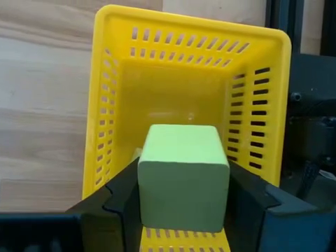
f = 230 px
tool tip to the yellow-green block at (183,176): 3.5 cm
